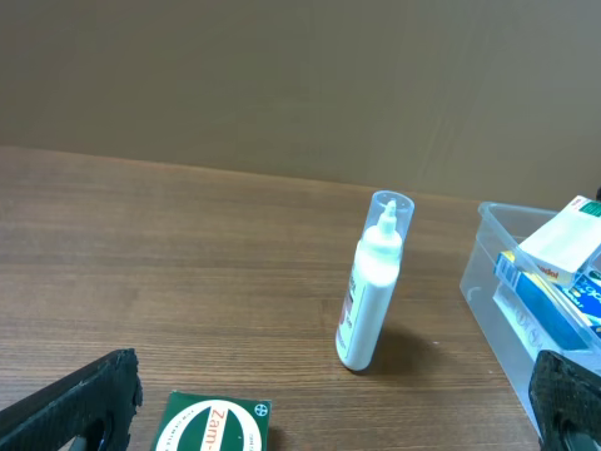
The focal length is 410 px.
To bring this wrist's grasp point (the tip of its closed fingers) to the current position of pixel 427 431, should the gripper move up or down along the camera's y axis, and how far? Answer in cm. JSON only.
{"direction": "down", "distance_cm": 11.0}

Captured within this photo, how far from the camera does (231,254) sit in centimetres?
42.3

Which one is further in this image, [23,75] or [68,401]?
[23,75]

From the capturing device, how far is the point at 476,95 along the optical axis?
1.843 ft

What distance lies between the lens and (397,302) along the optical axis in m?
0.392

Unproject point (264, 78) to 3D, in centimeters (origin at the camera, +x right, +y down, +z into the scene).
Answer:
(-4.5, -19.2, 53.6)

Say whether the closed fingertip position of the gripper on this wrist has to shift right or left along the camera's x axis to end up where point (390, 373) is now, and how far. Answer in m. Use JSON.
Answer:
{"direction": "right", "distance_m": 0.063}

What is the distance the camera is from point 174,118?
1.825 feet

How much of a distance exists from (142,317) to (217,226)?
155 millimetres

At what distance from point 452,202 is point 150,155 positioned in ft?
1.489

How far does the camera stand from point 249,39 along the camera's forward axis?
510 millimetres

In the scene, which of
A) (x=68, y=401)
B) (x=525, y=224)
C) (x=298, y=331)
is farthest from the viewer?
(x=525, y=224)

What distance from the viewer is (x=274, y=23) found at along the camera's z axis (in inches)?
19.76

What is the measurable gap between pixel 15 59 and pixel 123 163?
0.161 m

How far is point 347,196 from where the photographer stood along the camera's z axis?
1.922 feet

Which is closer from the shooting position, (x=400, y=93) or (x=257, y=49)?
(x=257, y=49)

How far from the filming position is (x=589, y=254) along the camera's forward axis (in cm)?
32.0

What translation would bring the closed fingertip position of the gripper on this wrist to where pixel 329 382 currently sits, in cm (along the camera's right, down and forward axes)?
(1.4, 8.3, 20.6)

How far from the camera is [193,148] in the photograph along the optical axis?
1.903ft

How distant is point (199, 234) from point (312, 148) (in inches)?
8.93

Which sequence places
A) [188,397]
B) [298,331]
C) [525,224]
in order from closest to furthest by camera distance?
[188,397] < [298,331] < [525,224]

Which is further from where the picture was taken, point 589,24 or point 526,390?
point 589,24

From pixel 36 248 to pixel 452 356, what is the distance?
0.383 metres

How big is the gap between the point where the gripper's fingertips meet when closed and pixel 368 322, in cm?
19.8

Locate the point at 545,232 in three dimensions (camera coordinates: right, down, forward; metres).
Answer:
(0.221, 0.006, 0.347)

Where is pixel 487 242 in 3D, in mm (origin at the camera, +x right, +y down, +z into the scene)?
(175, 16, 365)

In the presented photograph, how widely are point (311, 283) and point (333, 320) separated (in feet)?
0.170
